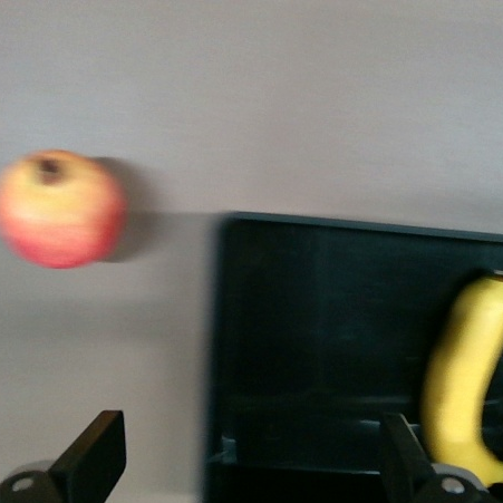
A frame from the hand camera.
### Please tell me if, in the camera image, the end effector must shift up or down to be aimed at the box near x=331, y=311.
up

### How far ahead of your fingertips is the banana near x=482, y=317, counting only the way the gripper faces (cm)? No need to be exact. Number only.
15

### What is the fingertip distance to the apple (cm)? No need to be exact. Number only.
19

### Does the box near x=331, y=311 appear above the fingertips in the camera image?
yes

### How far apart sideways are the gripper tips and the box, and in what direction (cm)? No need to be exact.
right by 5

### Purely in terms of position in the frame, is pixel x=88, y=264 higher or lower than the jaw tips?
higher

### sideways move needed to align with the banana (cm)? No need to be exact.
right by 16

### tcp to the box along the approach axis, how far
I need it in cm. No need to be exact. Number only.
19

